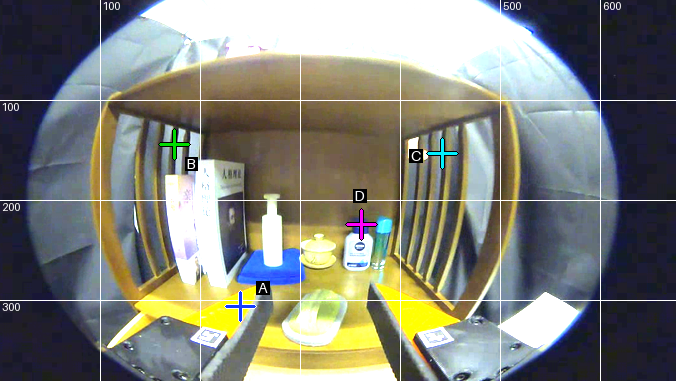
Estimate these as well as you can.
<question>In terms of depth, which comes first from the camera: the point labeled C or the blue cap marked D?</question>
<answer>the point labeled C</answer>
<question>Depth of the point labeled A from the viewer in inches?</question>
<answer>approximately 3.7 inches</answer>
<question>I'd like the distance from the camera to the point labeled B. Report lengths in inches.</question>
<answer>approximately 12.3 inches</answer>
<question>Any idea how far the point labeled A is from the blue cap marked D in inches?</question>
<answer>approximately 14.0 inches</answer>
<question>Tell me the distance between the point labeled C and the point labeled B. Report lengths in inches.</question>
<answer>approximately 21.0 inches</answer>
